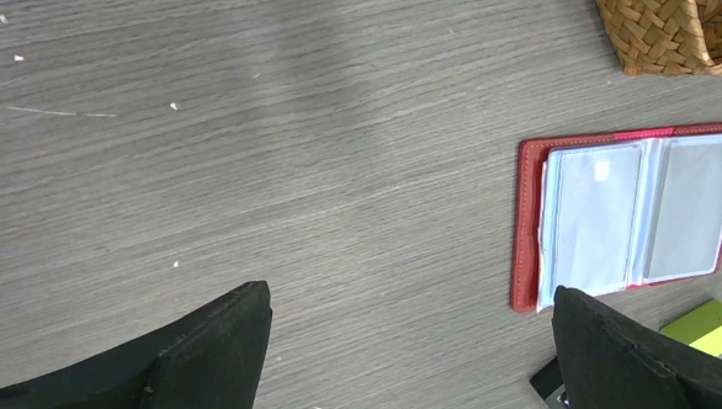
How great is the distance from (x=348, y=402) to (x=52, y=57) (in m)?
0.22

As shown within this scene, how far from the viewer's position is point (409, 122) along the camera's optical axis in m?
0.26

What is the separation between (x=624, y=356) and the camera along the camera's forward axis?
0.09 meters

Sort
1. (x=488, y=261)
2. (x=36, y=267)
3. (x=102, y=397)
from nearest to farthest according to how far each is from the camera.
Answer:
(x=102, y=397)
(x=36, y=267)
(x=488, y=261)

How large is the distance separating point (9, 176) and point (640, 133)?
31.1 cm

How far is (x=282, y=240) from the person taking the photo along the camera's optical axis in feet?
0.88

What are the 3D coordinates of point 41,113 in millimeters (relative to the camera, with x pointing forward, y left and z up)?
(227, 126, 36)

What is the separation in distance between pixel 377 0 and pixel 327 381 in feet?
0.66

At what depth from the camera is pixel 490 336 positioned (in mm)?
317

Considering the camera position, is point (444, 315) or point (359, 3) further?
point (444, 315)

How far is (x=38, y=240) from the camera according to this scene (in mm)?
242

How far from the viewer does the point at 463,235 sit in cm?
29.0

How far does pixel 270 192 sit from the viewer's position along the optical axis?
0.26 meters

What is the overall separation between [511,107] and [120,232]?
0.646 ft

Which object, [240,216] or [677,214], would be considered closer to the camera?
[240,216]

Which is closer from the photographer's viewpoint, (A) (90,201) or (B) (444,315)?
(A) (90,201)

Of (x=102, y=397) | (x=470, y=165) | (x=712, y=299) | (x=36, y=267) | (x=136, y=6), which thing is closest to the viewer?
(x=102, y=397)

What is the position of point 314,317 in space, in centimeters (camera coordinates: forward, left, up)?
(28.4, 2.4, -6.0)

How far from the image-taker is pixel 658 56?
0.785ft

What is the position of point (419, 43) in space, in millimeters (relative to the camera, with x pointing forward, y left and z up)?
(252, -28, 75)

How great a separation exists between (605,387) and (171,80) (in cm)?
20.4

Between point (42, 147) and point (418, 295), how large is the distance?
0.19m

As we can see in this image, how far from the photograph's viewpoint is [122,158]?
239 millimetres
